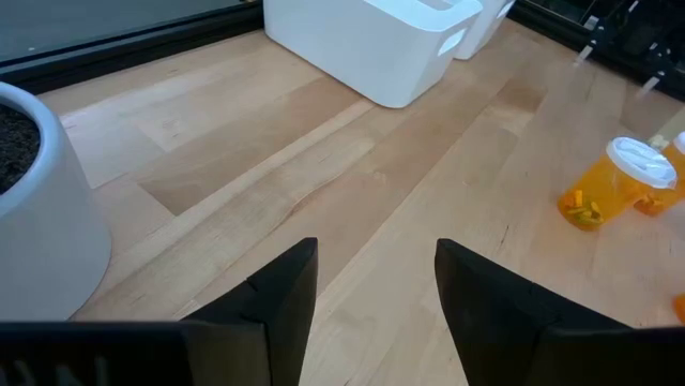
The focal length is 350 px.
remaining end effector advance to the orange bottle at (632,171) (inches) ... 5.2
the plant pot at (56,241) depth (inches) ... 5.1
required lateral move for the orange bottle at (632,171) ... right
